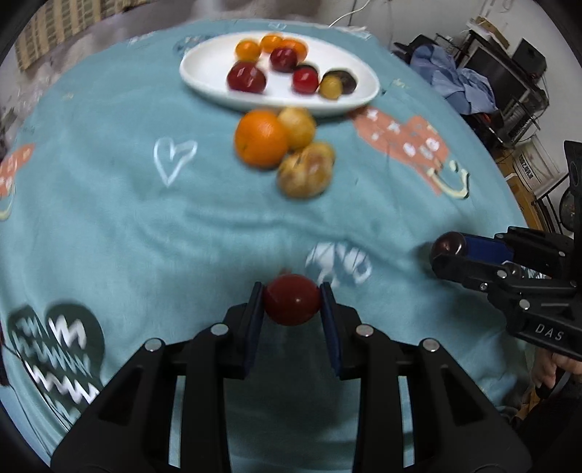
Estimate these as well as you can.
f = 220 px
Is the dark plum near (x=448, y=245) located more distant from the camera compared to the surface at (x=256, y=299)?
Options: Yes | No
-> Yes
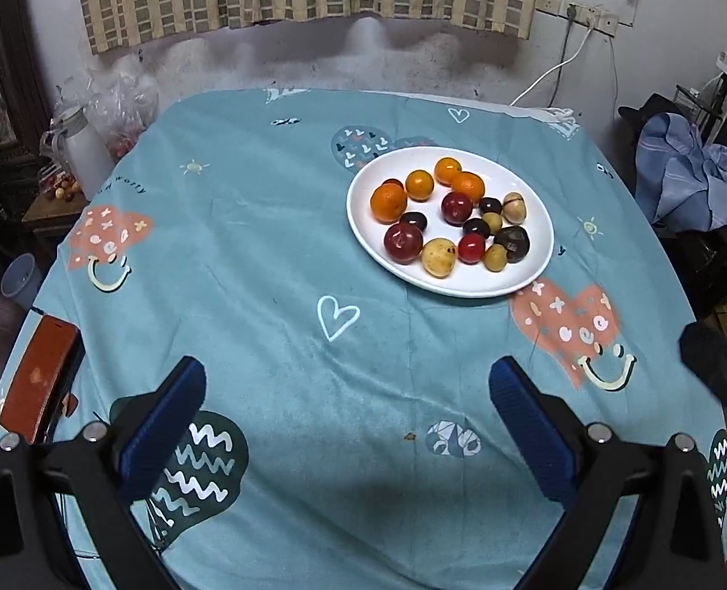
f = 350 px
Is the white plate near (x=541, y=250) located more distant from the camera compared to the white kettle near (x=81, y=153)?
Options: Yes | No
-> No
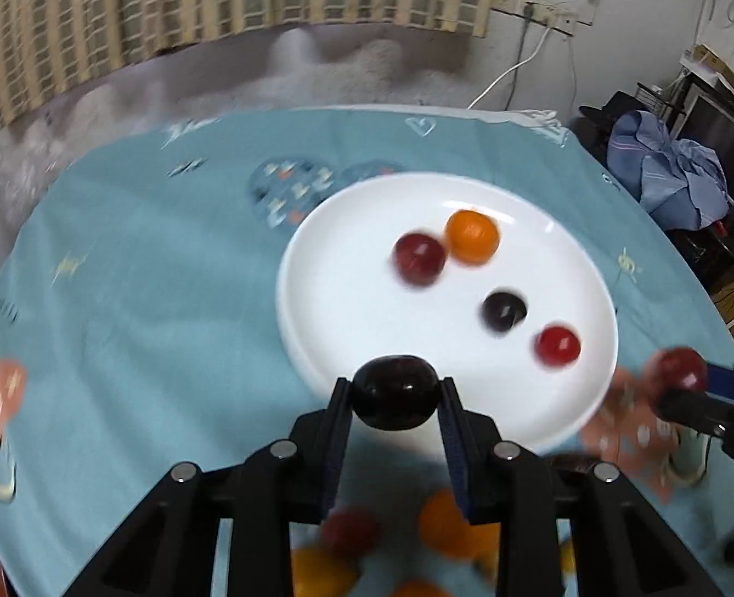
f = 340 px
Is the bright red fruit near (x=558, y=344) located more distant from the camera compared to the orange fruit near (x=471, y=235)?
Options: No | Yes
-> No
